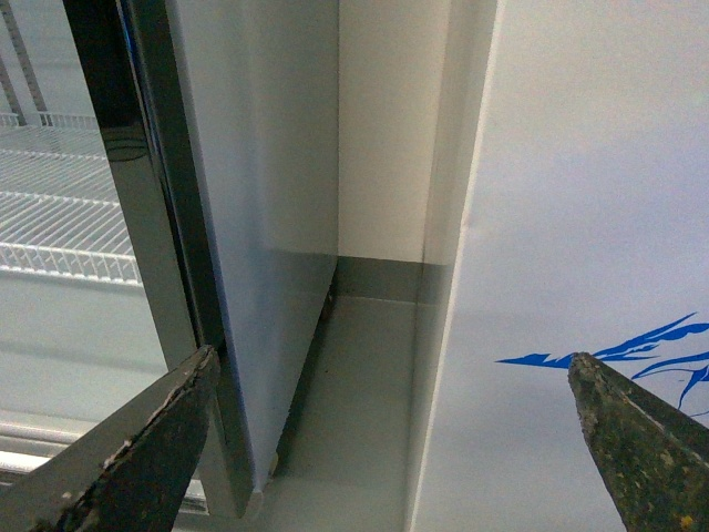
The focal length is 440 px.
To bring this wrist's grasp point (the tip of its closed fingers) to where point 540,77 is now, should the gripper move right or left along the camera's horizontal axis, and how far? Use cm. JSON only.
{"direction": "right", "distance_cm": 7.3}

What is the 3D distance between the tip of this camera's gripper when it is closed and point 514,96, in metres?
0.154

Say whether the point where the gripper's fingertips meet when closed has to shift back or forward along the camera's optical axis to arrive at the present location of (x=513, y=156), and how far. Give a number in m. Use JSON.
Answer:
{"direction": "forward", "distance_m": 0.112}

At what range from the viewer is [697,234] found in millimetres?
222

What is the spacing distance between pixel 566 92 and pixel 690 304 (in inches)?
5.71

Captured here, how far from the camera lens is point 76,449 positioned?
0.067 m

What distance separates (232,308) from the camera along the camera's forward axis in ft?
1.191

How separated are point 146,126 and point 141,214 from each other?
2.23 inches

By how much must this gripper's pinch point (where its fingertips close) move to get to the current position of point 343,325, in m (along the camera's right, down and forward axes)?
(-0.028, 0.076, 0.710)

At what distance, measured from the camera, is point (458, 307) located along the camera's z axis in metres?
0.265

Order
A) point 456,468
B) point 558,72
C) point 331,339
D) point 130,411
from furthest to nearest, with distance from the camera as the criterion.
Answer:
point 331,339 → point 456,468 → point 558,72 → point 130,411

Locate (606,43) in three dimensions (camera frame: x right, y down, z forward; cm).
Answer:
(10.5, -9.5, 18.2)

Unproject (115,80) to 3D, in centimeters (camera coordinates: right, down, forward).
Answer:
(-12.5, -10.0, 22.9)

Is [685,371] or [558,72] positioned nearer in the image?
[558,72]

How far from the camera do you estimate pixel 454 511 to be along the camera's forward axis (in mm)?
405

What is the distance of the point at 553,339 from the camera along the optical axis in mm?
269

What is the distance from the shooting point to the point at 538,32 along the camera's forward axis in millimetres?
184

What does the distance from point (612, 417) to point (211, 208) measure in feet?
0.911

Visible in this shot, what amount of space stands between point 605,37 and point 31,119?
2.950 feet

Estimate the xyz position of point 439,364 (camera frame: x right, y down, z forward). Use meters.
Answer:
(0.056, 0.061, 0.292)

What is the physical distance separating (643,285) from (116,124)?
0.999ft

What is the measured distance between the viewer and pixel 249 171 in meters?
0.373

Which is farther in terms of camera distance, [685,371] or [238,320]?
[238,320]

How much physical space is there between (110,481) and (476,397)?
275 mm

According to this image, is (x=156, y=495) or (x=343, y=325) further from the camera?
(x=343, y=325)

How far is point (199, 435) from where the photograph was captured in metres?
0.090

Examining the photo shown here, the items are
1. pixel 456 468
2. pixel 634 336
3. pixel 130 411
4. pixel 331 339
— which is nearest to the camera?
pixel 130 411
